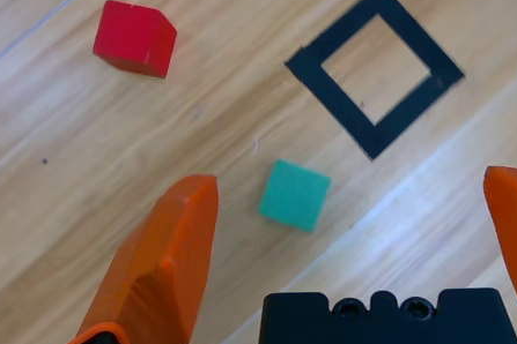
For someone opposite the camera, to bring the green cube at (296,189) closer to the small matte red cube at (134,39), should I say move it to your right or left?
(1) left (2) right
2
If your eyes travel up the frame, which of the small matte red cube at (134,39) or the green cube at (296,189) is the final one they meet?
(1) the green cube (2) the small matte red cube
2
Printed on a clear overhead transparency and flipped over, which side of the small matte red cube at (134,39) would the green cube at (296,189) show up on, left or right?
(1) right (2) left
2
